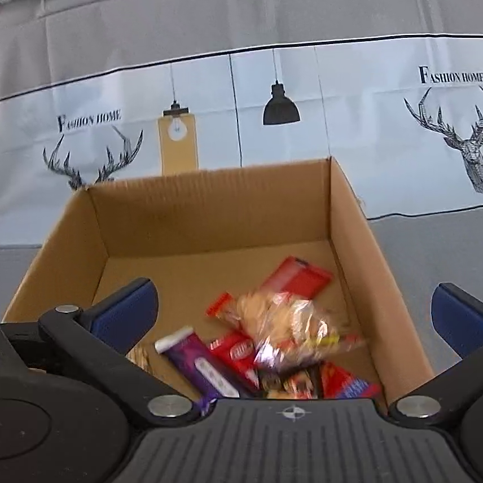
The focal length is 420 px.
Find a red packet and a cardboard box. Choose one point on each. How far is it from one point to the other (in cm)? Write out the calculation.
Red packet: at (297, 276), depth ≈ 41.3 cm
Cardboard box: at (203, 233), depth ≈ 46.0 cm
Offset in the image plane ≈ 11.0 cm
Depth offset = 46.0 - 41.3 = 4.7 cm
Distance = sqrt(offset in the image plane^2 + depth offset^2) = sqrt(11.0^2 + 4.7^2) = 12.0 cm
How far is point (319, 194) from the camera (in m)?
0.45
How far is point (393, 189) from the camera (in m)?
0.61
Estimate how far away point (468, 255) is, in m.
0.47
